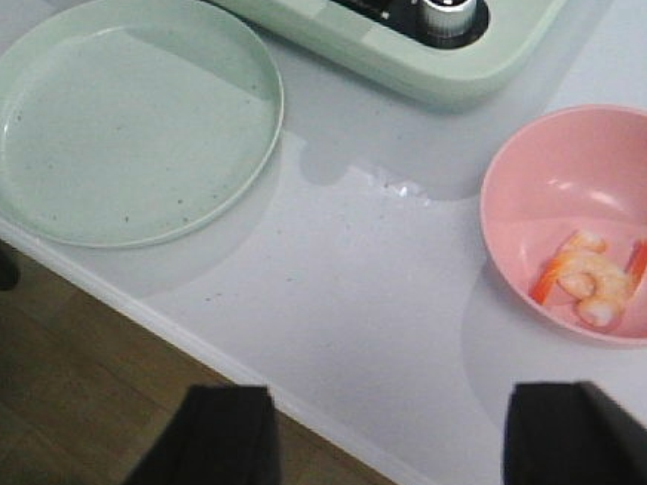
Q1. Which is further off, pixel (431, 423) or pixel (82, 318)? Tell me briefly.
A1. pixel (82, 318)

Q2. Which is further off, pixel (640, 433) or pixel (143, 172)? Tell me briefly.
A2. pixel (143, 172)

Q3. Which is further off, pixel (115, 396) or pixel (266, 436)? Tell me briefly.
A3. pixel (115, 396)

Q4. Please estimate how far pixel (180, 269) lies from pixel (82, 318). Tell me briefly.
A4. About 35.0 inches, straight-line.

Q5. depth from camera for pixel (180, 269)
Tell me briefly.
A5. The camera is 16.5 inches from pixel (180, 269).

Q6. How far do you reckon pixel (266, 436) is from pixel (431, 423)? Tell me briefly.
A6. roughly 11.3 inches

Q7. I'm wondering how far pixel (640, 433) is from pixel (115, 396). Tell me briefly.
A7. Just about 46.1 inches.

